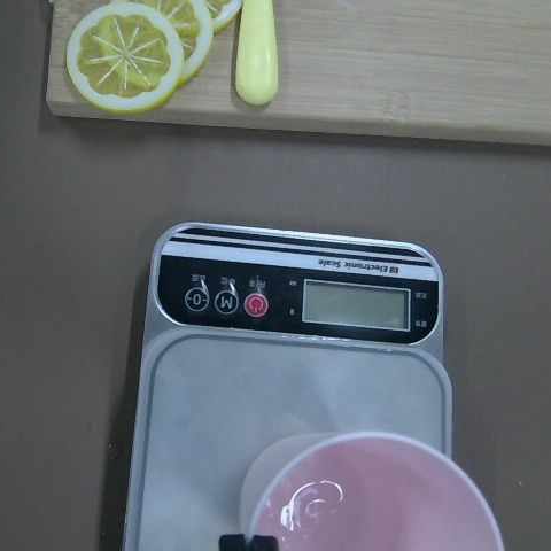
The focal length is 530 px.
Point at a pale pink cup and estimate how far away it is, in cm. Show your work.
Pixel: (382, 505)
Edge pixels: (240, 491), (480, 491)
Size in the image = 480 − 240 = 240 px
Physical size ≈ 9.2 cm
Distance = focal length × physical size / size in the image = 530 × 9.2 / 240 = 20.3 cm
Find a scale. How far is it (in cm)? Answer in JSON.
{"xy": [220, 425], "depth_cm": 24.2}
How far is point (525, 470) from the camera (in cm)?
28.3
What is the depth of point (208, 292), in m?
0.27
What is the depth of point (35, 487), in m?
0.27
